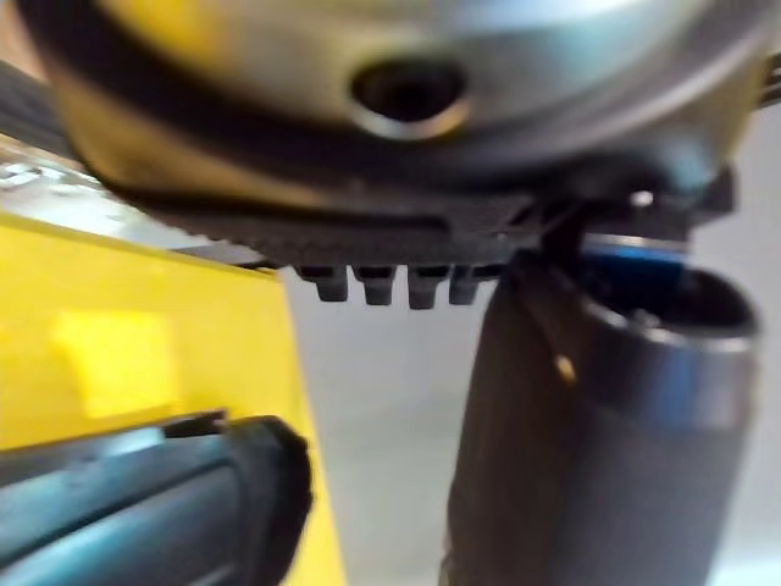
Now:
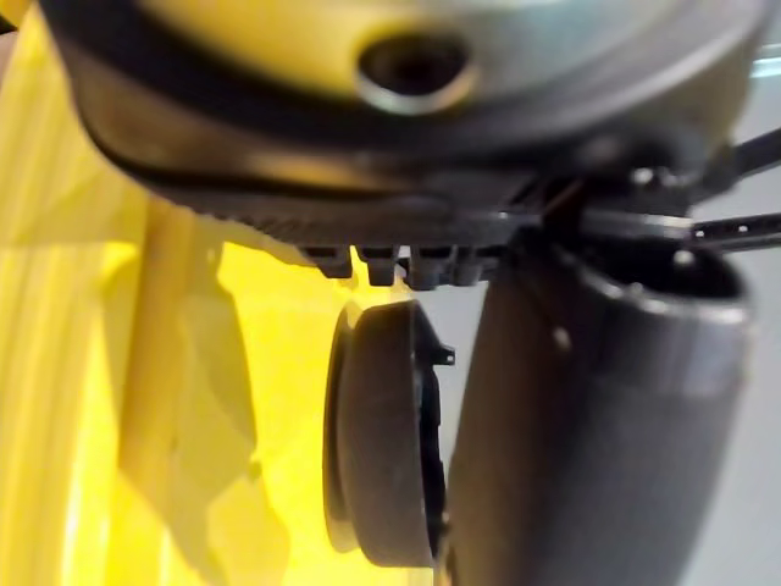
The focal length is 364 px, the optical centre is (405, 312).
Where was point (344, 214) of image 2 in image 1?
on the gripper
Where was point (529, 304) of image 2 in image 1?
on the gripper
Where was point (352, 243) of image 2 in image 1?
on the gripper
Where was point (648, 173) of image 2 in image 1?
moved
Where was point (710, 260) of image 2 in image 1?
on the gripper
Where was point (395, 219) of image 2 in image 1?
on the gripper
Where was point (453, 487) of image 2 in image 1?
on the gripper
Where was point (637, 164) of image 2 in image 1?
on the gripper
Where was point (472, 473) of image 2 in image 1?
on the gripper
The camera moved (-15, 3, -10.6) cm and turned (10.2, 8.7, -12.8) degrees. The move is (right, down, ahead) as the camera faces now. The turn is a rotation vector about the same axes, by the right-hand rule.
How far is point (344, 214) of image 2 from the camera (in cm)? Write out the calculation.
Same point in image 1: it moves with the camera, so can't triangulate
Depth by eye ≈ 6.0 cm
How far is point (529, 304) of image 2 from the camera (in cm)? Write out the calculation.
Same point in image 1: it moves with the camera, so can't triangulate
Depth by eye ≈ 5.8 cm
